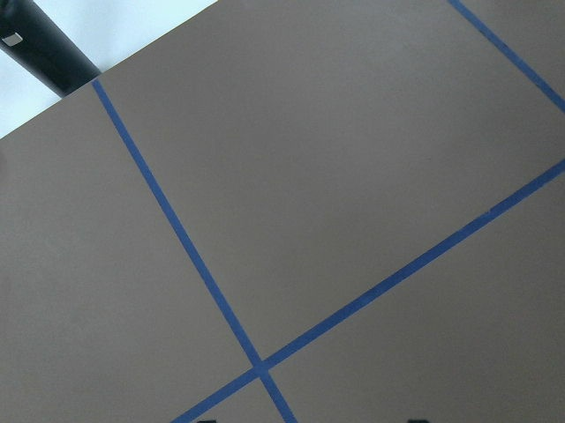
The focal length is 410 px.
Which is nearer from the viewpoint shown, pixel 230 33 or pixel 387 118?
pixel 387 118

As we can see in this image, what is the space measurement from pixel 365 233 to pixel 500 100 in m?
0.201

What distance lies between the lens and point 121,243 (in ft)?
1.455

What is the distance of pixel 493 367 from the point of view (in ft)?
1.183

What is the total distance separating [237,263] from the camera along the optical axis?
16.51 inches

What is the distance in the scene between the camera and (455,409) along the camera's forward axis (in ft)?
1.169

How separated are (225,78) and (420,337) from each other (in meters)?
0.350

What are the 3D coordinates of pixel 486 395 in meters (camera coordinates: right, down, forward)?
(0.177, 0.158, 0.355)

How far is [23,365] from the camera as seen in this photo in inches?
16.62

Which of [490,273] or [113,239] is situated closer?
[490,273]

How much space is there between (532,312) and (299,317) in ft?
0.691

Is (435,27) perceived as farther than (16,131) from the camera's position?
No

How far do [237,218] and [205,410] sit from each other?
187 mm

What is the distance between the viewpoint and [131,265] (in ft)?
1.427

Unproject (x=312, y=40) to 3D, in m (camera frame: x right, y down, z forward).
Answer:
(0.035, -0.203, 0.480)

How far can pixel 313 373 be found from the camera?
381 mm

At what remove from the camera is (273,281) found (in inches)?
16.12

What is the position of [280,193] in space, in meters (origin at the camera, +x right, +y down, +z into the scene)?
(-0.003, -0.022, 0.433)

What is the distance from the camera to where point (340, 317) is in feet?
1.283

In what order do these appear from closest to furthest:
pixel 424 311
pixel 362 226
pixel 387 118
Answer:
pixel 424 311
pixel 362 226
pixel 387 118

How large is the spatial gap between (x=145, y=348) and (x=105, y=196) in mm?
174

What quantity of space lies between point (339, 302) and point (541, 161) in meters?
0.243

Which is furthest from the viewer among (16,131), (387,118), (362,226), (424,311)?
(16,131)
